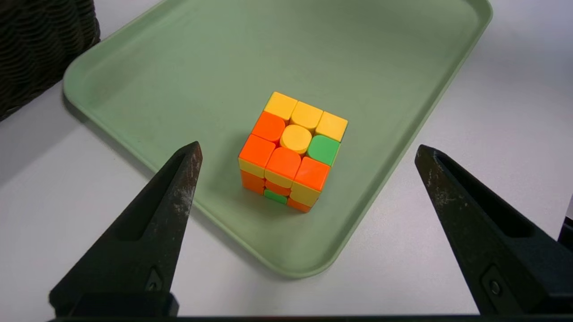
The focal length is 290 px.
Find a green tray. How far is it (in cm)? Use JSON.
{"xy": [173, 83], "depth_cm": 25.7}
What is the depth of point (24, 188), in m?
0.212
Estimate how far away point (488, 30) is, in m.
0.322
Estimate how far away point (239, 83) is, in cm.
26.3
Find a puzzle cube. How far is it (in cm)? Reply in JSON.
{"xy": [287, 157], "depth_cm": 17.7}
